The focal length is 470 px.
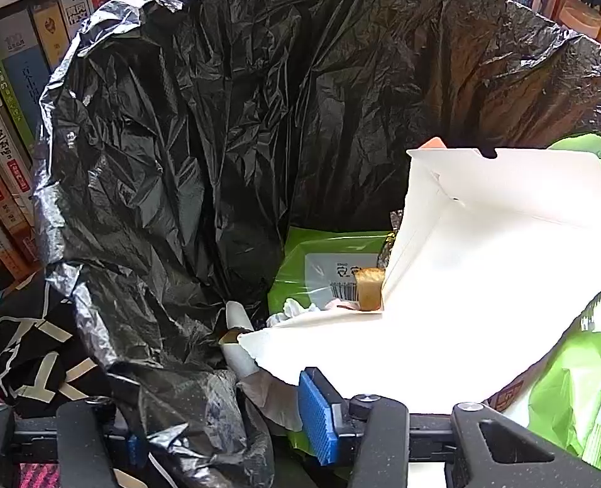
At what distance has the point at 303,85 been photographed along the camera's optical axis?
0.816 ft

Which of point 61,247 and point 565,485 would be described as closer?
point 565,485

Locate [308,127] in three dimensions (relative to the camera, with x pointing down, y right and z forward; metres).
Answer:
(-0.068, 0.006, 0.270)

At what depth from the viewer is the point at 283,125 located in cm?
25.9

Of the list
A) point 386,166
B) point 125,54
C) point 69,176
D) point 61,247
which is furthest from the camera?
point 386,166

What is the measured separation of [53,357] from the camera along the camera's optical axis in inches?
11.43

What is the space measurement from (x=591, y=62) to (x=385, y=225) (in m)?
0.173

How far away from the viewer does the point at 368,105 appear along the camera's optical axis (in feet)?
0.873

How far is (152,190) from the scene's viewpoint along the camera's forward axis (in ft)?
0.522

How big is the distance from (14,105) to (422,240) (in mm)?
258

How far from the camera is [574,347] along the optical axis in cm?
16.4

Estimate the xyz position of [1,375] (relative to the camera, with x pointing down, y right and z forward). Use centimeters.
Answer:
(9.2, -20.8, 27.2)

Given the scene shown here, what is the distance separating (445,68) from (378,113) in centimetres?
4.9

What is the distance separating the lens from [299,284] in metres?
0.297

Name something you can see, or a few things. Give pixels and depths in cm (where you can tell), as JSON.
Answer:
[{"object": "flattened white cardboard box", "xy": [479, 271]}, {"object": "black trash bag", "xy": [241, 132], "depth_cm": 23.3}]

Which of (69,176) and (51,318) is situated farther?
(51,318)

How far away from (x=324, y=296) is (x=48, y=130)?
215 mm

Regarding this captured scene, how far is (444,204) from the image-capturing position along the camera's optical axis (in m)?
0.242
